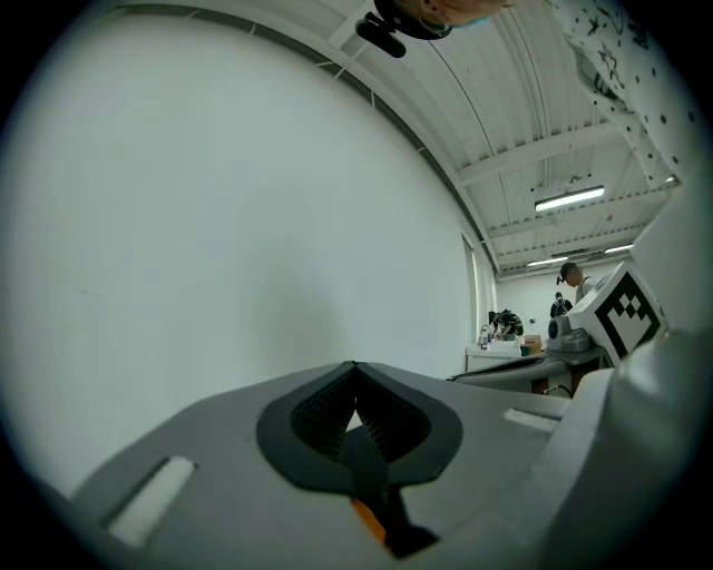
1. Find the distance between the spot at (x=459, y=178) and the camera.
It's 163.8cm away.
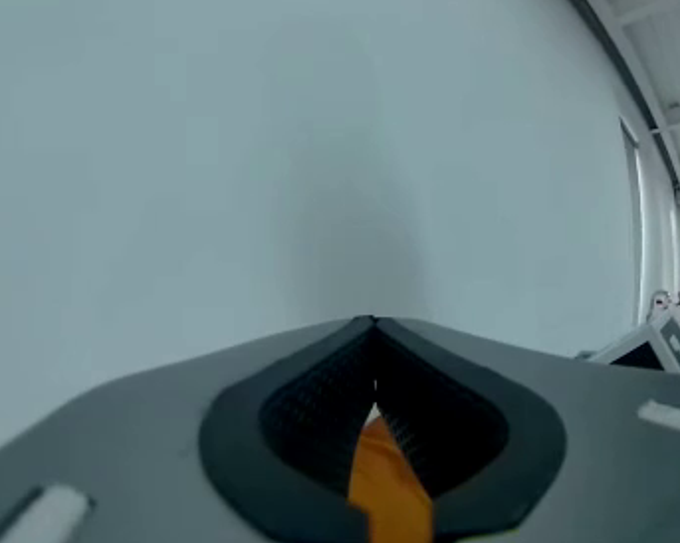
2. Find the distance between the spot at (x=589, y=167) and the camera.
It's 90.5cm away.
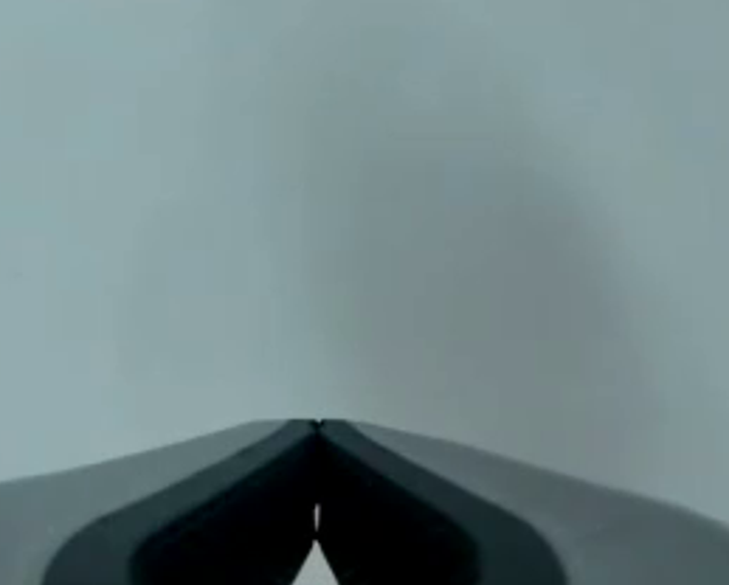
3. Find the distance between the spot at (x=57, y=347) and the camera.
It's 46.4cm away.
